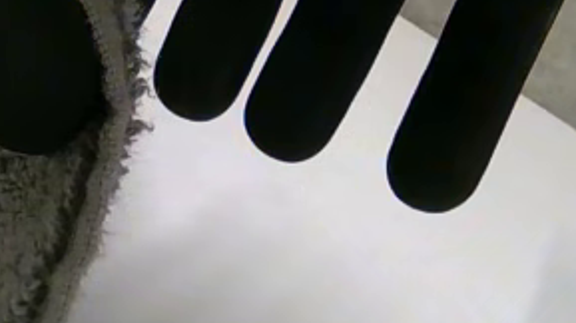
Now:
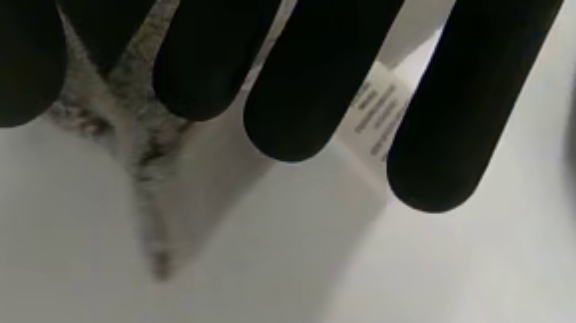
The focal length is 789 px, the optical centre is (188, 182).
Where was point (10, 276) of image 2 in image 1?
out of view
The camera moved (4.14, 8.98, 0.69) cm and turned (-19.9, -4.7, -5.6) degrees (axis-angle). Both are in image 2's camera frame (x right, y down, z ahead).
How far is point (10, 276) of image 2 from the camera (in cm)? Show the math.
Same point in image 1: out of view, so can't triangulate
Depth ≈ 16.8 cm
